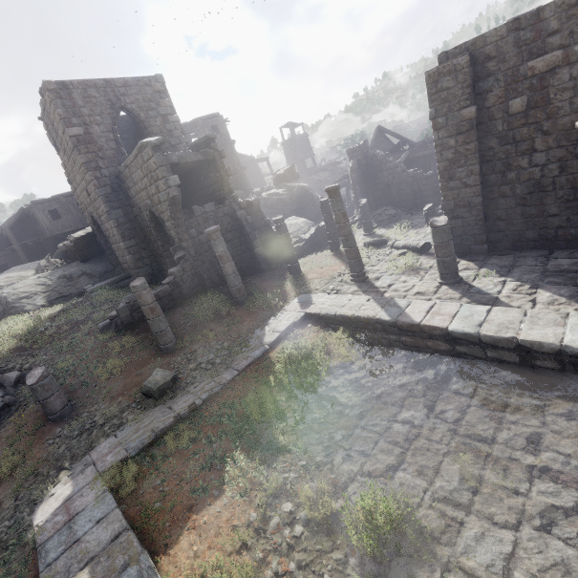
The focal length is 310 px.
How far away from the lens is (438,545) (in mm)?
4159

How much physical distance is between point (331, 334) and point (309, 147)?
5017 cm

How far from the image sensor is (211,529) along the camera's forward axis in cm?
511

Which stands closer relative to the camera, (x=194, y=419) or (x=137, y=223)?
(x=194, y=419)

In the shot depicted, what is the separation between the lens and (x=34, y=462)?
736 centimetres

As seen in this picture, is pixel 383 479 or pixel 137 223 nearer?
pixel 383 479

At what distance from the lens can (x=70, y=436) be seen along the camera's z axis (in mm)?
8018

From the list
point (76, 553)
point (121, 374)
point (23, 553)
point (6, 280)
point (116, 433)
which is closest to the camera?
point (76, 553)

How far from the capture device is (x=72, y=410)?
347 inches

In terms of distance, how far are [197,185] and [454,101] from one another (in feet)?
41.2

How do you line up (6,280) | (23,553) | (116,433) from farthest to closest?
(6,280)
(116,433)
(23,553)

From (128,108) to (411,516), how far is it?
2033cm

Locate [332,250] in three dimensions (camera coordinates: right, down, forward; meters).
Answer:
(2.47, -2.18, 17.28)

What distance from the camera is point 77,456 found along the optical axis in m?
7.43

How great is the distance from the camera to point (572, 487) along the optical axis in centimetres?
430

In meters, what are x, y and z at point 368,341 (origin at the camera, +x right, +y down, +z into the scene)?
(2.29, 1.51, 8.91)

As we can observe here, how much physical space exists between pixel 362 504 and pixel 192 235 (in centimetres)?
1222

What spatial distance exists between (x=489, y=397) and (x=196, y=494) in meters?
5.89

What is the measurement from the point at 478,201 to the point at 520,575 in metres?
10.4

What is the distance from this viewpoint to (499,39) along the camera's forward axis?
8.80 meters

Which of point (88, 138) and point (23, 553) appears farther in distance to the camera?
point (88, 138)

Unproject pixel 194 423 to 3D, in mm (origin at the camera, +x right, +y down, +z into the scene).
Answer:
(-2335, 3308, 7555)

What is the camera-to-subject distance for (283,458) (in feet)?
20.1
